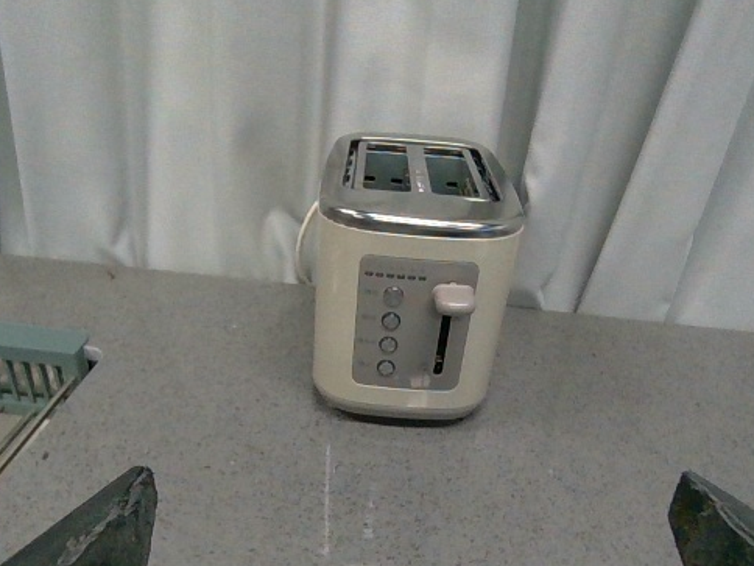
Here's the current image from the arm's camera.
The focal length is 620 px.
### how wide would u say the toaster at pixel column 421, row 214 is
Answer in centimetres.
Something like 14.1 cm.

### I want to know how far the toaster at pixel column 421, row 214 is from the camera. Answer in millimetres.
Maybe 425 mm.

